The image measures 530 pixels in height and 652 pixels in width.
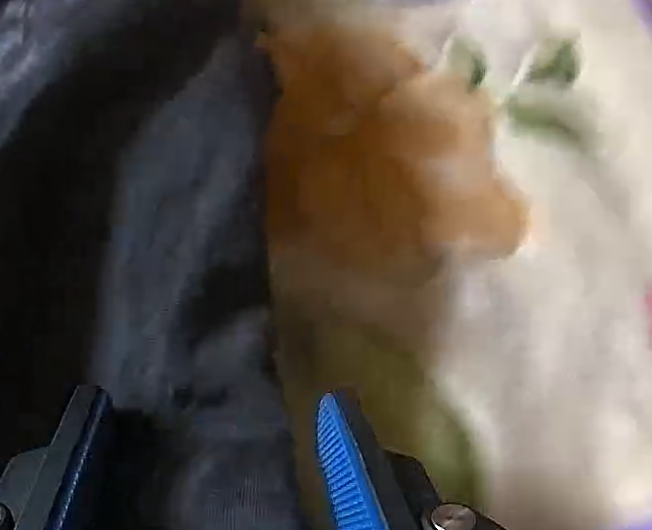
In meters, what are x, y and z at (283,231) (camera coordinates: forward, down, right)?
(0.205, -0.011, -0.014)

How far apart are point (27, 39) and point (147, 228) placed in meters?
0.091

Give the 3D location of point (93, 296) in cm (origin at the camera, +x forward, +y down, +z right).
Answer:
(14.3, 0.8, -5.7)

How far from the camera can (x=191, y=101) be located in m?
0.191

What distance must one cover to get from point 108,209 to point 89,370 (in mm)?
49

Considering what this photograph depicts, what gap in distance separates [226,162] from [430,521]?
0.408 feet

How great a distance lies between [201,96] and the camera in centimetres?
19.3

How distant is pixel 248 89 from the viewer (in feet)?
0.660

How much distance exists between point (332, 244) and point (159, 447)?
10.4cm

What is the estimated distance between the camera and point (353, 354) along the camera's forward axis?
18.5 cm

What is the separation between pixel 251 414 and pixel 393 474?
44 millimetres

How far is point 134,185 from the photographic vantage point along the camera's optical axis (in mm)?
166

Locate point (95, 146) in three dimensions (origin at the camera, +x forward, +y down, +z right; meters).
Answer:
(0.168, -0.036, -0.067)

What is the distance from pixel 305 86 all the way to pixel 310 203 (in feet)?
0.227

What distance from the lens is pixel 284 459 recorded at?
124mm

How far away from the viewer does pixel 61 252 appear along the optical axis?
0.483 ft

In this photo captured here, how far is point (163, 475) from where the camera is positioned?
0.118 m

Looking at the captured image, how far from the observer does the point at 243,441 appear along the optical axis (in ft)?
0.411

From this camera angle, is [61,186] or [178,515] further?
[61,186]
